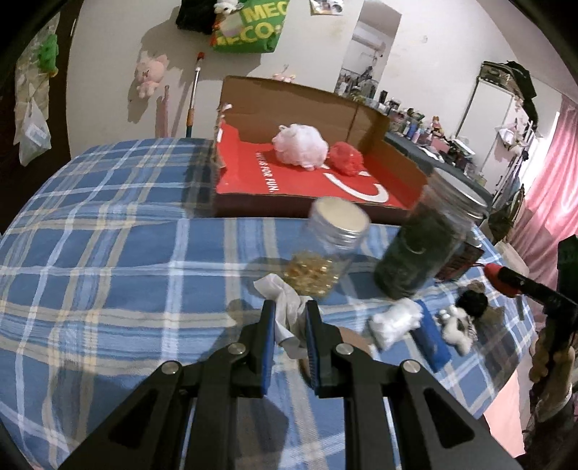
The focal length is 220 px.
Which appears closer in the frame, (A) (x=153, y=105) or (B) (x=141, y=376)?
(B) (x=141, y=376)

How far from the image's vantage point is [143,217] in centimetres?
19.4

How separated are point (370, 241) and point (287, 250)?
4.33 inches

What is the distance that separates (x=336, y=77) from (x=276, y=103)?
42.18 inches

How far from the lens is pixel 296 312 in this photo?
123 mm

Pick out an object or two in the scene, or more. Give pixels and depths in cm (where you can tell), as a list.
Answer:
- blue plaid blanket [108, 235]: 16.6 cm
- cardboard box [307, 108]: 37.8 cm
- cluttered shelf [426, 126]: 125.2 cm
- green bag [252, 25]

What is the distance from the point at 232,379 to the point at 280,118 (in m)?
0.441

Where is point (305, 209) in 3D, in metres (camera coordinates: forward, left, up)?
(0.232, -0.017, 0.044)

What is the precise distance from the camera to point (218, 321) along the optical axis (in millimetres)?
145

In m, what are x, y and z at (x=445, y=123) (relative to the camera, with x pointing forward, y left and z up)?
(1.345, -1.369, 1.116)

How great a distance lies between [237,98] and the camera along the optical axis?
33.0 cm

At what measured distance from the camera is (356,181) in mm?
386

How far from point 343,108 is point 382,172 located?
0.537 feet

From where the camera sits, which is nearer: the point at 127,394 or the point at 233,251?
the point at 127,394

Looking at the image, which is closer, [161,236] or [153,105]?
[161,236]

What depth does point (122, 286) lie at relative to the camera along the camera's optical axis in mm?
138

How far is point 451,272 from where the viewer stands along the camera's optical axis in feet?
0.801

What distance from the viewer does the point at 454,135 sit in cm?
142.9
